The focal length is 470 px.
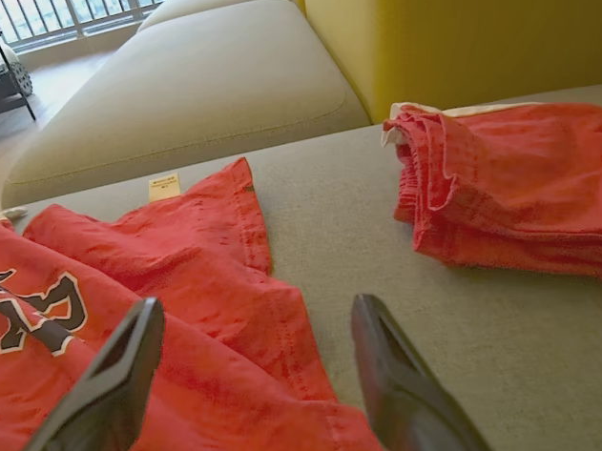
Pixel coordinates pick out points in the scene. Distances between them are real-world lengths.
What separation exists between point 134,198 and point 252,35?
73.3cm

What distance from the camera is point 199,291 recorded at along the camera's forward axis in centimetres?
26.2

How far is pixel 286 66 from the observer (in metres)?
0.798

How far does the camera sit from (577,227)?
0.790 feet

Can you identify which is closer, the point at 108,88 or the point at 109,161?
the point at 109,161

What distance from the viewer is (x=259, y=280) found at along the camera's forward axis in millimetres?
269

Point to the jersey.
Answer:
(173,345)

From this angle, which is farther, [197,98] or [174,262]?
[197,98]

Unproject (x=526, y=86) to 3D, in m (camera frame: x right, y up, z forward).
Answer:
(0.267, 0.165, 0.597)

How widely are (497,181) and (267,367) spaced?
15.6 cm

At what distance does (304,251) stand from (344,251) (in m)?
0.025

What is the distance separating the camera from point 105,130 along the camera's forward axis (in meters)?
0.705

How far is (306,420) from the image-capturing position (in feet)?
0.633

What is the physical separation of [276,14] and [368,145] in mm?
899

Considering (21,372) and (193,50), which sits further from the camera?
(193,50)

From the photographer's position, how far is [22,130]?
210.0 centimetres

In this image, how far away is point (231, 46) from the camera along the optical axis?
984mm

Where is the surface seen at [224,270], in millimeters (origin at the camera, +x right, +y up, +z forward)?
(-42, -25, 265)
